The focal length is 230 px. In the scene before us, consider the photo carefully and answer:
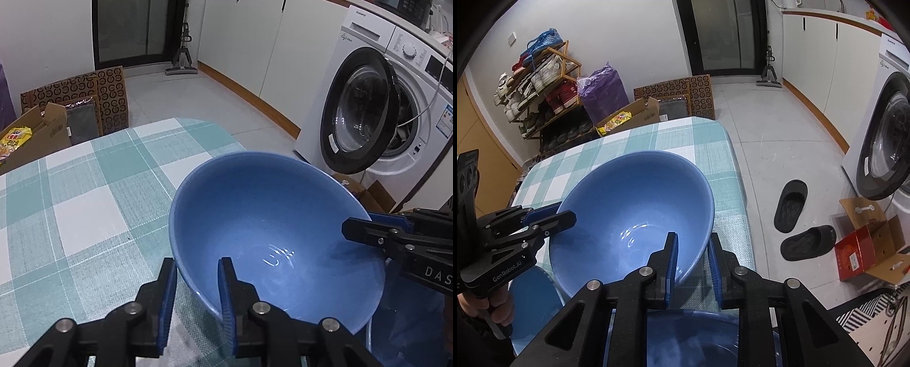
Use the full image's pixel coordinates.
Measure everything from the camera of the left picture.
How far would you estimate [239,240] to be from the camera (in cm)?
21.4

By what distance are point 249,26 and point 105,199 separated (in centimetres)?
146.4

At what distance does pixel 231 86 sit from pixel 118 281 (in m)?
1.626

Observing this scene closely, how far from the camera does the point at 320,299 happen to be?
0.558 ft

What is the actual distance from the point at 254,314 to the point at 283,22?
139.2 cm

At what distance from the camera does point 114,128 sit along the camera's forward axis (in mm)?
989

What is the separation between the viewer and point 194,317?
0.581 feet

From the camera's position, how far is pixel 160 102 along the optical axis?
4.326 ft

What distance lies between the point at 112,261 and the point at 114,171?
5.11 inches

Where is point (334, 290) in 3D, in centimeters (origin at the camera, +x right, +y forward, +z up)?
(9.7, 16.7, -8.9)

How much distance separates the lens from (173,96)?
1.402m

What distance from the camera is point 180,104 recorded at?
4.405 feet

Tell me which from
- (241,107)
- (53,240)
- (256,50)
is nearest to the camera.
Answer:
(53,240)

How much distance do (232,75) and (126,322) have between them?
1.698 meters

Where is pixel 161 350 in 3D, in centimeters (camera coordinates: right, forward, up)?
(-2.0, 5.9, -5.5)

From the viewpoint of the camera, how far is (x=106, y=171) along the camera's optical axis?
0.891 feet

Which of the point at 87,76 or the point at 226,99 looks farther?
the point at 226,99

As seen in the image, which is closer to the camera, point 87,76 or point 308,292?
point 308,292

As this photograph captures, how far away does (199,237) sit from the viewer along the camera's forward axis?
0.177 metres

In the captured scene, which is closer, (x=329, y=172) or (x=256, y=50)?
(x=329, y=172)

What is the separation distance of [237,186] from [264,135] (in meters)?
1.114

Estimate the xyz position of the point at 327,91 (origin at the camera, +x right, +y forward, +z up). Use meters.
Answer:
(0.464, 0.910, 0.418)

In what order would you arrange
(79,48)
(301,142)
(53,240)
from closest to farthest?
(53,240) → (79,48) → (301,142)
